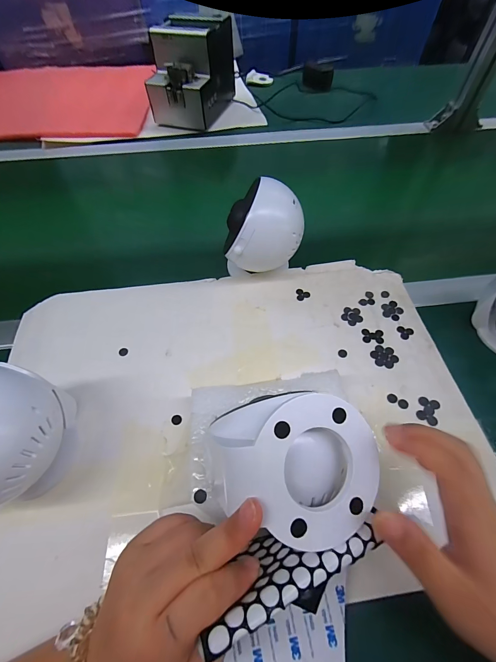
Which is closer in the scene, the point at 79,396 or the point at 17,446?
the point at 17,446

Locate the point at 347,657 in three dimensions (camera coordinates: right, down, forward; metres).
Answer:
(0.072, 0.236, 0.216)

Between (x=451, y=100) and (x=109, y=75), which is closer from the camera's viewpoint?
(x=451, y=100)

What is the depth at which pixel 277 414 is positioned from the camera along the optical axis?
17.6cm

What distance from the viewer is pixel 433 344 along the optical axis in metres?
0.356

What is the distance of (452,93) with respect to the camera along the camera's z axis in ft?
2.057

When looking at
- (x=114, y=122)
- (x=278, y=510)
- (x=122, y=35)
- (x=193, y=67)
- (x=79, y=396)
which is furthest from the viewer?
(x=122, y=35)

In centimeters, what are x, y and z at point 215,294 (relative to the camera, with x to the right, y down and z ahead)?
(-4.3, -4.8, 39.5)

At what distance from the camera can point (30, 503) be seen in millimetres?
266

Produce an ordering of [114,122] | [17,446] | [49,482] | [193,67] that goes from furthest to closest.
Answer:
[114,122] → [193,67] → [49,482] → [17,446]

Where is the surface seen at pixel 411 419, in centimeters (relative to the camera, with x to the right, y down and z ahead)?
(16.8, 9.2, 30.8)

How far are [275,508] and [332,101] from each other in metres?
0.884

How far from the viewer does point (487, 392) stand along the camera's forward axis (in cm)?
32.3

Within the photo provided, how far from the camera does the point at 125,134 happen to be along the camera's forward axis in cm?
65.2

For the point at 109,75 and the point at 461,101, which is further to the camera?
the point at 109,75

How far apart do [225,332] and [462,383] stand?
27.1 cm

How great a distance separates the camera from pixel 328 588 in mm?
226

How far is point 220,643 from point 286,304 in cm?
31.4

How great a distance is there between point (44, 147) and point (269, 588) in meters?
0.827

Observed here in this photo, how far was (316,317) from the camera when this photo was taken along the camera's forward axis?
37.5cm

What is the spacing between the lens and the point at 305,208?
1.238 meters

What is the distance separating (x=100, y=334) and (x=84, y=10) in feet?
3.086

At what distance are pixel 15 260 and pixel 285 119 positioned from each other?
686 millimetres
